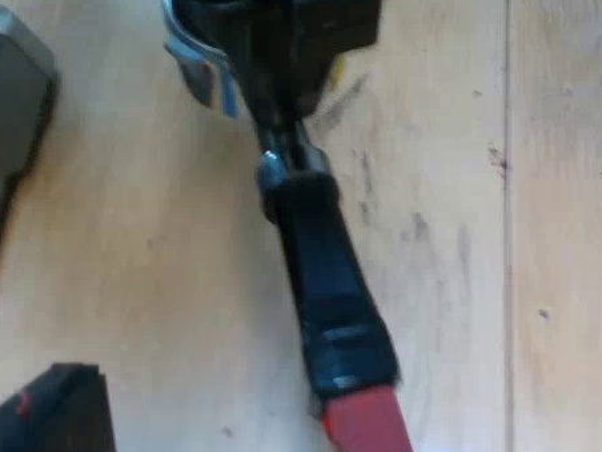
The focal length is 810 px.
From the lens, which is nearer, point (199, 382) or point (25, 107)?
point (199, 382)

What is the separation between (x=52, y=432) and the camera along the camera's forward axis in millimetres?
101

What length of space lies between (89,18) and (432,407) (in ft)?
0.99

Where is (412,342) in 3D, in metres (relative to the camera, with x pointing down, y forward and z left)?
(0.053, 0.368, -0.051)

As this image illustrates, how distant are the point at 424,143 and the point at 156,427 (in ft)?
0.63

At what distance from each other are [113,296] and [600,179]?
24.6 centimetres

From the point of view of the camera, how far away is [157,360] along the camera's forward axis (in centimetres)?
37.7

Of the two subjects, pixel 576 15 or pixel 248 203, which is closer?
pixel 248 203

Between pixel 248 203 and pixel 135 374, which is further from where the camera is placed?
pixel 248 203

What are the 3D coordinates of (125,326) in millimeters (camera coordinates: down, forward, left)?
(47, 388, 83)

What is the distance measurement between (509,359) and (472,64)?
170 millimetres

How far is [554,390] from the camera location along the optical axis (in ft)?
1.15

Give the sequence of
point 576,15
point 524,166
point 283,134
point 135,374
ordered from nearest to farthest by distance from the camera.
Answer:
point 283,134 < point 135,374 < point 524,166 < point 576,15

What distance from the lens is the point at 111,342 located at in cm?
38.4

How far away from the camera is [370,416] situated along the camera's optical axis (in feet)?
0.75

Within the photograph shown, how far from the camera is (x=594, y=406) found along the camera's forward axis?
34.5 centimetres

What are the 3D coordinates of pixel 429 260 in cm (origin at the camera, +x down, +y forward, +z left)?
(1.7, 38.7, -6.2)

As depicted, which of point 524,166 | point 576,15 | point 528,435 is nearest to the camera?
point 528,435

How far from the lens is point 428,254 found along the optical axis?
389 millimetres

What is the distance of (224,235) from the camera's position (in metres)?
0.41

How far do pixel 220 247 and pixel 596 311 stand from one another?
18.2cm

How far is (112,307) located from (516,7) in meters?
0.28

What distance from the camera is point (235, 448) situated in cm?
35.4
